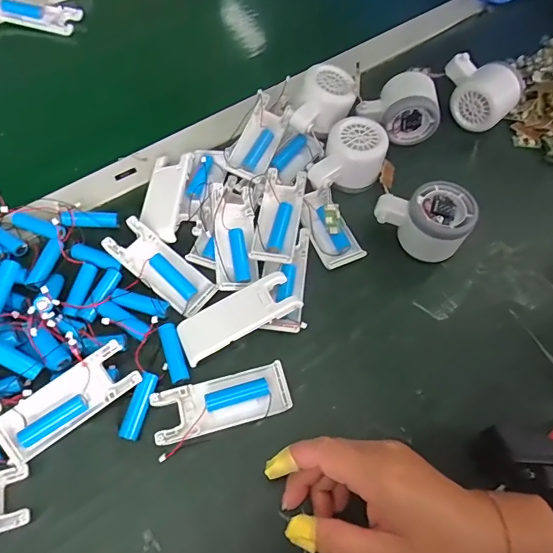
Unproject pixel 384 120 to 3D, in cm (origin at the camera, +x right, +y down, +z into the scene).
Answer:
(11.5, -16.6, 45.3)

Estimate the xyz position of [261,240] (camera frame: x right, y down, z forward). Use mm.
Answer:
(-14, -34, 398)

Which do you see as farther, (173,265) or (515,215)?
(515,215)

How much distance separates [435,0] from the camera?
23.93 inches

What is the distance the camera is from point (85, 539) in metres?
0.299

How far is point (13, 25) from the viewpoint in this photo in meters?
0.544

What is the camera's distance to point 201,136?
1.513ft

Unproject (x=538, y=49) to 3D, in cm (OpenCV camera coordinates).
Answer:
(34.7, -30.1, 56.7)

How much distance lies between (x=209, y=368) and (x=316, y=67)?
1.052 ft

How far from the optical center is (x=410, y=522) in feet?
0.820

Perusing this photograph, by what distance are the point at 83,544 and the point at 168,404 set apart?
0.350 feet

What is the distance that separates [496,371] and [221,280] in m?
0.249

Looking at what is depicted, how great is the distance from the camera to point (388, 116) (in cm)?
44.9

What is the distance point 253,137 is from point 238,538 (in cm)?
35.7

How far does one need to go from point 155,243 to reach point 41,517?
8.96 inches

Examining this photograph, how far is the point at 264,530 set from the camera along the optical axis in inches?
11.90

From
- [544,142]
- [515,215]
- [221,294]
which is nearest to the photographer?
[221,294]

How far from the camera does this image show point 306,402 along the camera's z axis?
343mm

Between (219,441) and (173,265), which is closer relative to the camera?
(219,441)

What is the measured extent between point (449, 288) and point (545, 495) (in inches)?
6.95

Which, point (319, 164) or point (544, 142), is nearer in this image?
point (319, 164)

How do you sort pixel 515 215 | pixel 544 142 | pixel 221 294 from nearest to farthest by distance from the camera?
pixel 221 294
pixel 544 142
pixel 515 215

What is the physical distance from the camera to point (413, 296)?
389 millimetres
